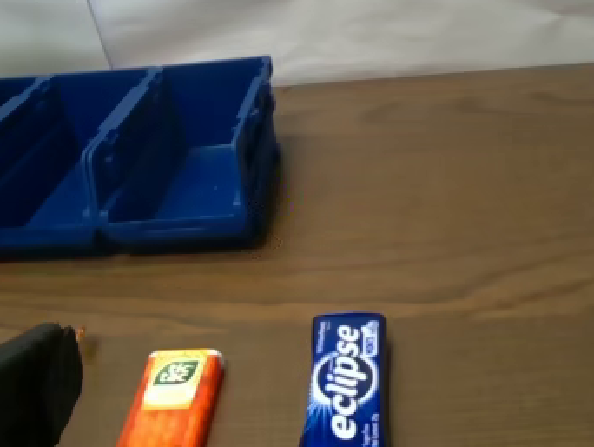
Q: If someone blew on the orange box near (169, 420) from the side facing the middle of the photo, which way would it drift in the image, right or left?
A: Left
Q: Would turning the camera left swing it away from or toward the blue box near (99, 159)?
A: Toward
